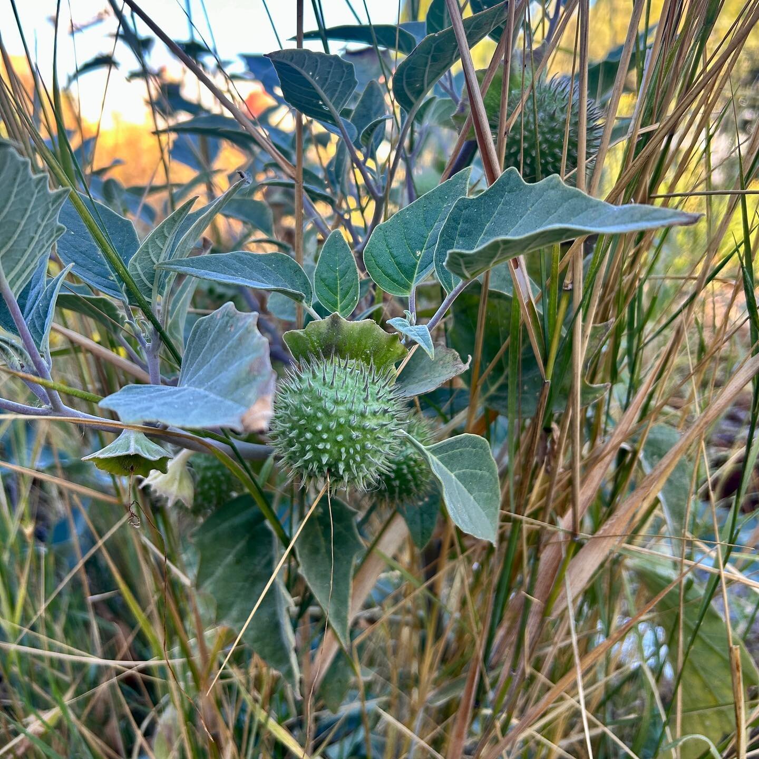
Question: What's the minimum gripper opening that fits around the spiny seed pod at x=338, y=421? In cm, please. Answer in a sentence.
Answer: The spiny seed pod at x=338, y=421 measures 3.9cm across.

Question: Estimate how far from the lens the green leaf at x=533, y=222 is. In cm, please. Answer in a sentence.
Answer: The green leaf at x=533, y=222 is at a depth of 25.1cm.

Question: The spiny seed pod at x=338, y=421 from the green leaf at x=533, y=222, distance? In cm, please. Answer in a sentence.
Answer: The vector from the spiny seed pod at x=338, y=421 to the green leaf at x=533, y=222 has a length of 8.2cm.

